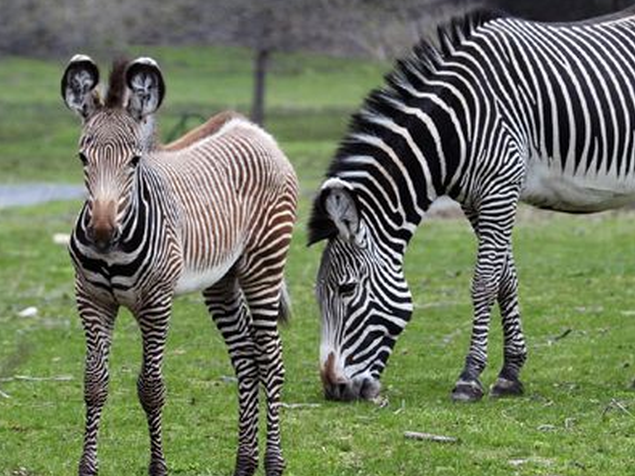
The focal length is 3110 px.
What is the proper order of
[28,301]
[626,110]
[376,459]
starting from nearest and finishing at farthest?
1. [376,459]
2. [626,110]
3. [28,301]

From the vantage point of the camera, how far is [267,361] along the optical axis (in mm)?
15573

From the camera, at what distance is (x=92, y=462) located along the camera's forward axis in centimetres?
1468

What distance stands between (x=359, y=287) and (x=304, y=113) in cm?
5481

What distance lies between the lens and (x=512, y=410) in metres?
19.0

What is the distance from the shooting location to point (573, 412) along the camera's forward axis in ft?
61.5

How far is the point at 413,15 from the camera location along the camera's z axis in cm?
7111

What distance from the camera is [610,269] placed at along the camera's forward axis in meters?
32.4

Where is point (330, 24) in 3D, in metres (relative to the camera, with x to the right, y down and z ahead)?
(0.30, -4.94, 72.06)

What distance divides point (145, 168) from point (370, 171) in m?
4.88

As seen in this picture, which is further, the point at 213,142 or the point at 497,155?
the point at 497,155

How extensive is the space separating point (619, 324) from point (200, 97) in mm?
50529

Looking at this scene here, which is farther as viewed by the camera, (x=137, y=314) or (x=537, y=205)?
(x=537, y=205)

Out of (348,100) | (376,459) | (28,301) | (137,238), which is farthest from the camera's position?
(348,100)

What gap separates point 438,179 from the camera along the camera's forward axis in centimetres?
1949

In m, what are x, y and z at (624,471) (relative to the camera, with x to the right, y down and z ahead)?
(1.56, 1.19, 15.74)

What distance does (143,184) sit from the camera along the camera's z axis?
14.3 metres

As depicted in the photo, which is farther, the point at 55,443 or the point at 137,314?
the point at 55,443

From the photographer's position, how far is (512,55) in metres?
20.1

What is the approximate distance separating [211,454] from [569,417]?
2345mm

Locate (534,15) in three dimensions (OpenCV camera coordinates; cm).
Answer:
(409, -420, 5850)

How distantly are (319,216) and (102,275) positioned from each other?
5126 mm

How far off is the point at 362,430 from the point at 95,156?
484cm
